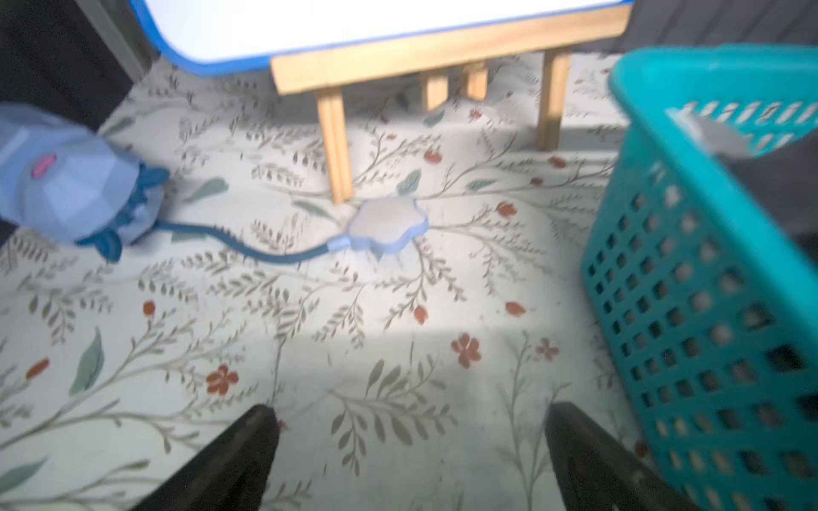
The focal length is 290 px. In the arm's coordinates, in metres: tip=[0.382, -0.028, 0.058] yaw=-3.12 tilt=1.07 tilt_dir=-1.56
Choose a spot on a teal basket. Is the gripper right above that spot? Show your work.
Teal basket: at (703, 282)
Where the gripper would land: (406, 432)
Error right in the picture ≈ 0.096 m
Error up in the picture ≈ 0.033 m
Picture right, in the arm's axes = (cos(yaw), sin(yaw)) = (cos(-3.12), sin(-3.12)) = (-1.000, -0.022)
Picture up, in the arm's axes = (-sin(yaw), cos(yaw)) = (0.022, -1.000)
Move = error right × picture right + error up × picture up = 0.096 × (-1.000, -0.022) + 0.033 × (0.022, -1.000) = (-0.095, -0.035) m
Target = tip + move = (0.382, -0.028) + (-0.095, -0.035) = (0.287, -0.063) m
Distance to move = √((-0.095)² + (-0.035)²) = 0.101 m
Lined up (within 0.02 m)? 0.101 ≥ 0.02, so no
